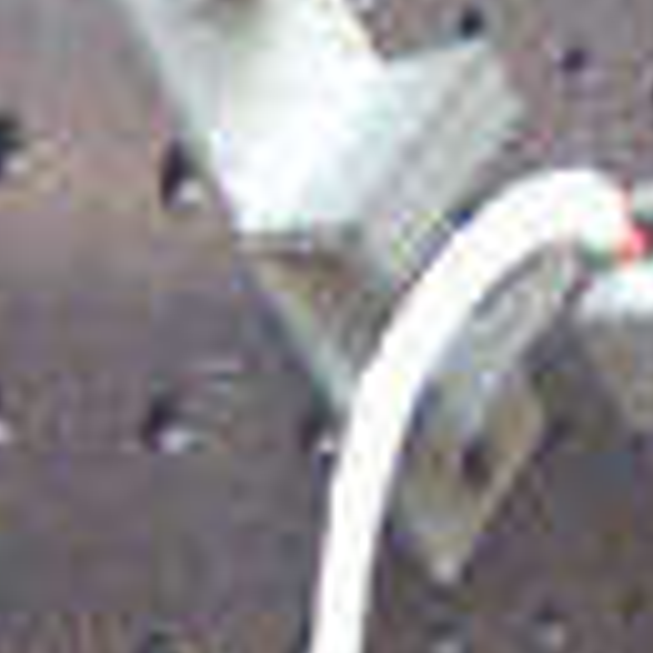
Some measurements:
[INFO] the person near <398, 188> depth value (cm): no person visible
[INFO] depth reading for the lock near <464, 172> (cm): no lock visible
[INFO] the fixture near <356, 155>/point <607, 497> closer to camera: fixture near <356, 155>
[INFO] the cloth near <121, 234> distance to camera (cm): not in view
